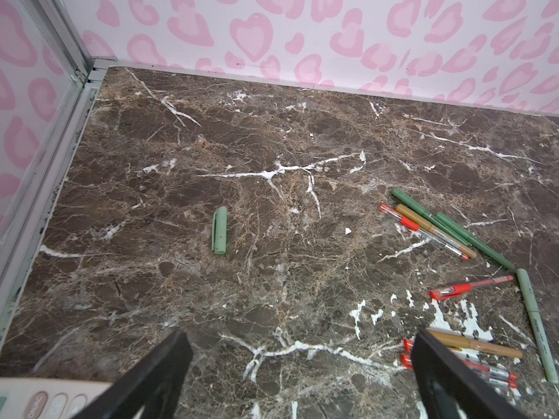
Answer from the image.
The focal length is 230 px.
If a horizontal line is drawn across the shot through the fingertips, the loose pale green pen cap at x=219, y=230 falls above it.
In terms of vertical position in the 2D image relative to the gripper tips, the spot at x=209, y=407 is further down.
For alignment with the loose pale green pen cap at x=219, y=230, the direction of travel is left.
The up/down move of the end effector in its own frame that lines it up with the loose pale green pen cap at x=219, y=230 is 6.7 cm down.
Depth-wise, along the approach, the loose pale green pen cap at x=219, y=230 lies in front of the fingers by 18.8 cm.
